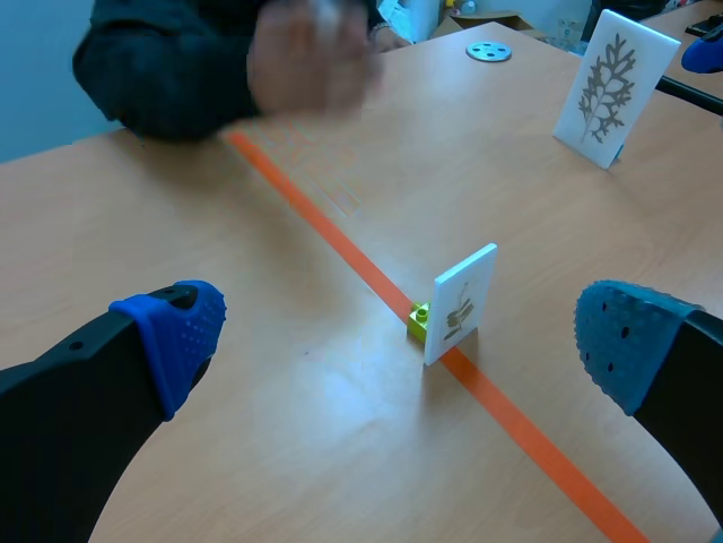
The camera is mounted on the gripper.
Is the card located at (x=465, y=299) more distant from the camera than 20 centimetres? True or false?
true
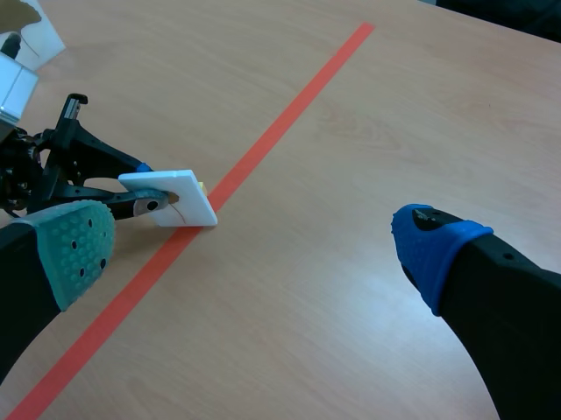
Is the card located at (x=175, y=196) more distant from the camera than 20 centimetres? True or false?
true
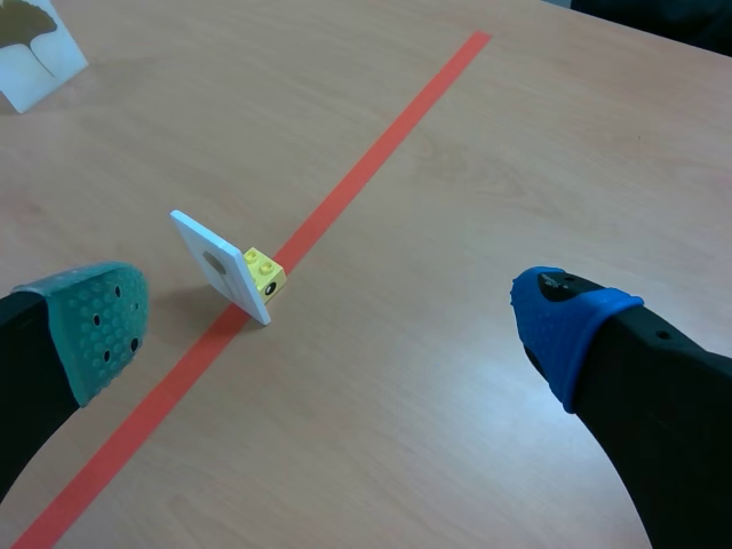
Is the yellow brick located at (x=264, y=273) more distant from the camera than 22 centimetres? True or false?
true
